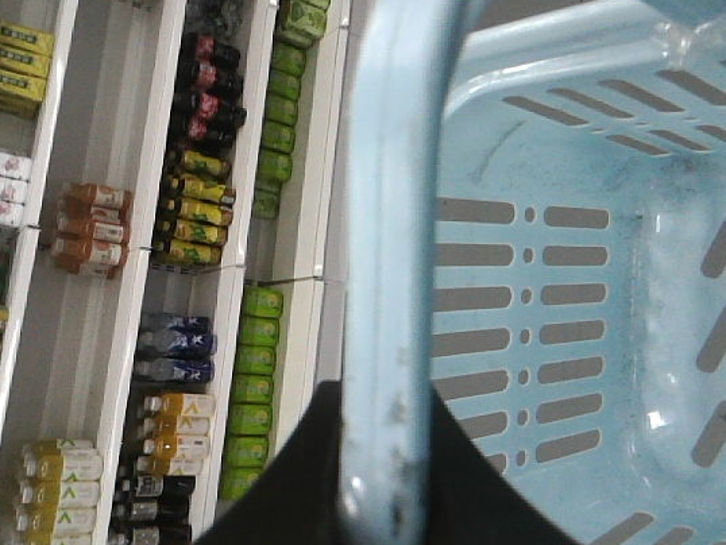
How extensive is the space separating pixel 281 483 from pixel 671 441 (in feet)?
0.874

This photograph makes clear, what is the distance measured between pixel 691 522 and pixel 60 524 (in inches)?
69.61

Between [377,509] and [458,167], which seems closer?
[377,509]

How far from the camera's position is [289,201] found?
2340mm

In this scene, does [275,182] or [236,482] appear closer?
[236,482]

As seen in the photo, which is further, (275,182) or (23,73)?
(275,182)

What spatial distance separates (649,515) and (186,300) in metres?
2.115

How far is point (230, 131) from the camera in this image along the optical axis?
2.155m

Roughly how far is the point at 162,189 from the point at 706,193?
193.1cm

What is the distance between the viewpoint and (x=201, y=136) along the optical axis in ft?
6.988

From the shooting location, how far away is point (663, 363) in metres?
0.302

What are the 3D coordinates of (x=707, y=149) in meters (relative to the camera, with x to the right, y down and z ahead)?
(0.143, -0.051, 0.275)

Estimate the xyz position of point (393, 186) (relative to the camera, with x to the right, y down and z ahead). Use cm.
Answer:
(0.4, -1.1, 8.2)

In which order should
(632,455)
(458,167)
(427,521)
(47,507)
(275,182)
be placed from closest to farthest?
(427,521), (458,167), (632,455), (47,507), (275,182)

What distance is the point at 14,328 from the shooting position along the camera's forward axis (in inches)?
66.58

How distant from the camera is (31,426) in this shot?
6.431ft

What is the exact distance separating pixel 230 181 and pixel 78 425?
34.12 inches

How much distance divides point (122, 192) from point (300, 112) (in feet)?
2.288

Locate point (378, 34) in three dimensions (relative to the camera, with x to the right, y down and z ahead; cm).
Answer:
(0.2, -3.0, 8.4)

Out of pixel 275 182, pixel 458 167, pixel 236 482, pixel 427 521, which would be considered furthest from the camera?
pixel 275 182

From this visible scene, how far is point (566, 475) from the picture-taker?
0.985 feet

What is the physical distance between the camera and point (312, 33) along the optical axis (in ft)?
7.533

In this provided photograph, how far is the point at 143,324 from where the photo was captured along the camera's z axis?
6.606ft
